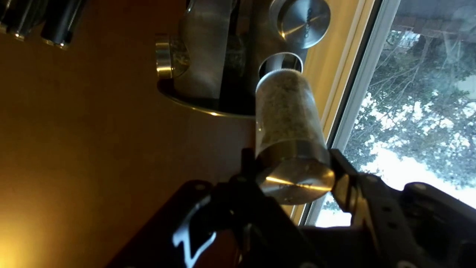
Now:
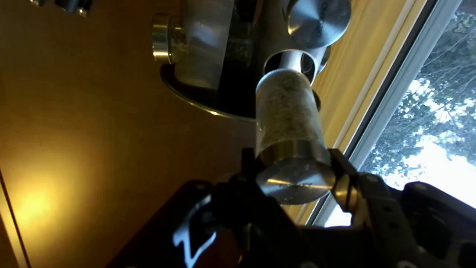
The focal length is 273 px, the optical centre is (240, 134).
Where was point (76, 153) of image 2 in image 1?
[53, 194]
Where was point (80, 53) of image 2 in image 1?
[58, 87]
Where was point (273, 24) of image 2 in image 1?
[264, 32]
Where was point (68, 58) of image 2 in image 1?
[45, 93]
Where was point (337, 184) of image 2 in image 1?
on the gripper
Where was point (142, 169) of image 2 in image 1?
[125, 202]
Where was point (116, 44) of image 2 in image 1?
[95, 76]
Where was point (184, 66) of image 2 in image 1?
[186, 77]
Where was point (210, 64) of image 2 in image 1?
[211, 72]
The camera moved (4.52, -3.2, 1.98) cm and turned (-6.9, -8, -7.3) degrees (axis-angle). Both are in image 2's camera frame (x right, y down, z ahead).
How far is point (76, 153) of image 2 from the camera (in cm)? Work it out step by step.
In image 1: (53, 194)
Lens distortion: small
Corrected for the turn = (53, 194) rotated by (6.9, 8, 7.3) degrees = (103, 137)
Disparity in x = 103 - 76 = 27 px
Pixels from centre = 103 - 240 = -137 px
Depth = (focal length * move right - pixels from centre * move ahead) / disparity = (273 * 4.52 - (-137) * 1.98) / 27 = (1233.96 - (-271.26)) / 27 = 1505.22 / 27 = 55.7 cm
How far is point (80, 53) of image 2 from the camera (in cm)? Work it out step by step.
In image 1: (58, 87)
Lens distortion: small
Corrected for the turn = (58, 87) rotated by (6.9, 8, 7.3) degrees = (113, 38)
Disparity in x = 113 - 80 = 33 px
Pixels from centre = 113 - 240 = -127 px
Depth = (focal length * move right - pixels from centre * move ahead) / disparity = (273 * 4.52 - (-127) * 1.98) / 33 = (1233.96 - (-251.46)) / 33 = 1485.42 / 33 = 45.0 cm
